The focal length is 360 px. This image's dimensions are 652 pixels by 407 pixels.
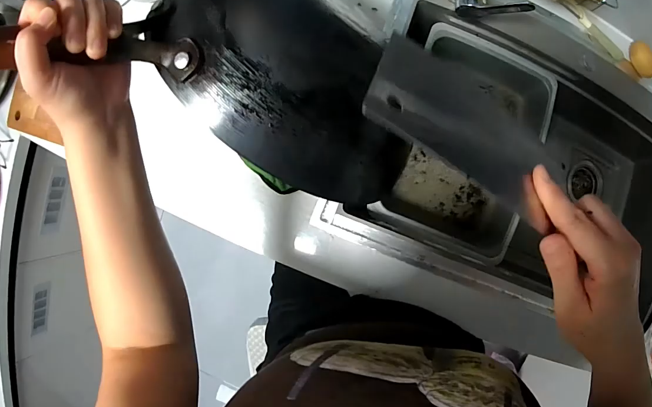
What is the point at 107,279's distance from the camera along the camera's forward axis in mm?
245

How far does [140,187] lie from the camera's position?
25.5 centimetres

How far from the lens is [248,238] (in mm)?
535

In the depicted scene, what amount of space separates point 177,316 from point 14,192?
0.76 m

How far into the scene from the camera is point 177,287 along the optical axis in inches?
11.28

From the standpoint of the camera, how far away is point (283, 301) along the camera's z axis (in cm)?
69.8

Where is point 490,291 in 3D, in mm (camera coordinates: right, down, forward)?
(260, 138, 517)

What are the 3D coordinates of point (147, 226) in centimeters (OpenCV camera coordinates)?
(-13.9, 1.8, 25.8)

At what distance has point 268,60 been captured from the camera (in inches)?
8.94

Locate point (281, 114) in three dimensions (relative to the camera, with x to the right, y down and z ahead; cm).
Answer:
(-2.9, -6.0, 23.7)

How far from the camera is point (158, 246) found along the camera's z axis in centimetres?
27.1

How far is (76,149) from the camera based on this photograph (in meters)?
0.21

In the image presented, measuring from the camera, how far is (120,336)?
0.25 metres

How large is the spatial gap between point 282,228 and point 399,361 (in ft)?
1.10
